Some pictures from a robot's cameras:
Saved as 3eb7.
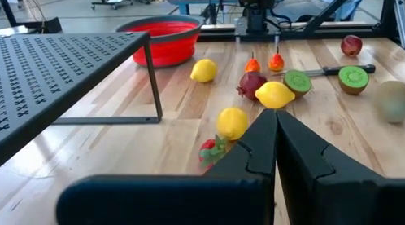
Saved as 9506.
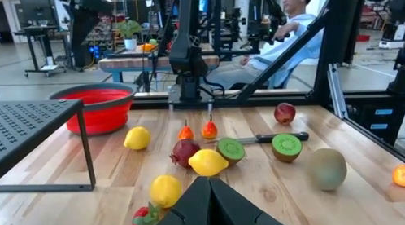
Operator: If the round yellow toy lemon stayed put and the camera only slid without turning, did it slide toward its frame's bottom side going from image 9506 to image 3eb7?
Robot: yes
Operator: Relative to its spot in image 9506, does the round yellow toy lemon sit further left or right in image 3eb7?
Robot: right
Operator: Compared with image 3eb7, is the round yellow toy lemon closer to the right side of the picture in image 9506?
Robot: no
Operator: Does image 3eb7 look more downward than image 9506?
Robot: yes
